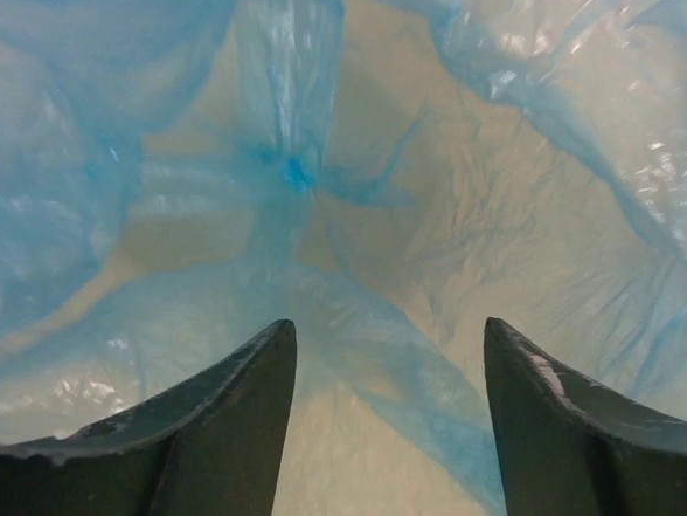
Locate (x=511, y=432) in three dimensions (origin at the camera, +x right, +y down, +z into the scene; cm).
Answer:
(3.7, 3.9, 10.8)

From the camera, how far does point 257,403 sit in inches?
4.24

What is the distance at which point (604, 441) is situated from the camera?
6.1cm

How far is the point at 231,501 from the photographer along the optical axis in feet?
0.297

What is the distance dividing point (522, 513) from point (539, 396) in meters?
0.029

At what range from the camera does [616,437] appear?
0.204 feet

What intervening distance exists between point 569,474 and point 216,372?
0.070 meters

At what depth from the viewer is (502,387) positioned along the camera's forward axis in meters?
0.117

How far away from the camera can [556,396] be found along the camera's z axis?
0.278 feet

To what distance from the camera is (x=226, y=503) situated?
0.088 m

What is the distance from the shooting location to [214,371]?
108 millimetres

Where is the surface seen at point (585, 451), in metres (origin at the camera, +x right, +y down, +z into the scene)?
(0.033, 0.027, 0.066)

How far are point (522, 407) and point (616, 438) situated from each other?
3.9cm

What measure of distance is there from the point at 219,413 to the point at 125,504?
0.095ft

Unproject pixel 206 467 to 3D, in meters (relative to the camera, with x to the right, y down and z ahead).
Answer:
(-0.021, 0.032, 0.079)

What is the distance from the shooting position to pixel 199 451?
77mm

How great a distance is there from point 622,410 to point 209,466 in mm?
67
